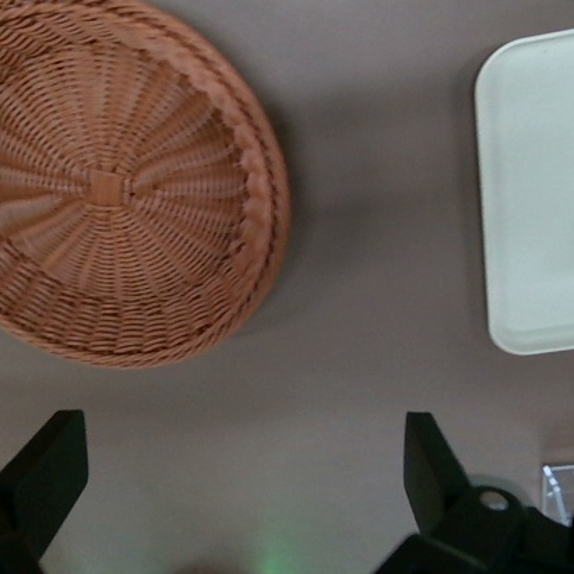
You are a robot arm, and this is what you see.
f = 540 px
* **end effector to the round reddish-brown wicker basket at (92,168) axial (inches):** 11.1
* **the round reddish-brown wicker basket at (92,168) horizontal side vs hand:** left
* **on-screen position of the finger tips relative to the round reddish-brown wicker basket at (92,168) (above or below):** below
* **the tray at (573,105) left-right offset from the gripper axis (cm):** right 22.3
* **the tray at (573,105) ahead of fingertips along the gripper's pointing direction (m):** 0.256
